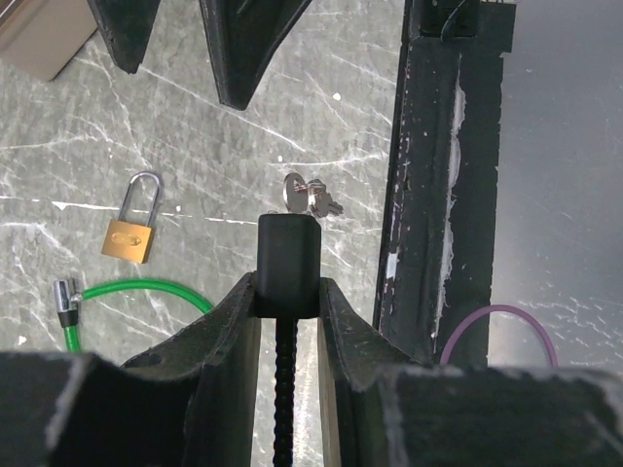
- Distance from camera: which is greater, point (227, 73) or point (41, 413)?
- Point (227, 73).
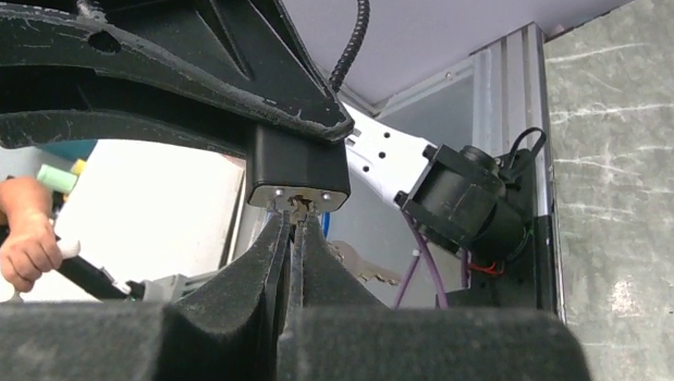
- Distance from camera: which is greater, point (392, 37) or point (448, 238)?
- Point (392, 37).
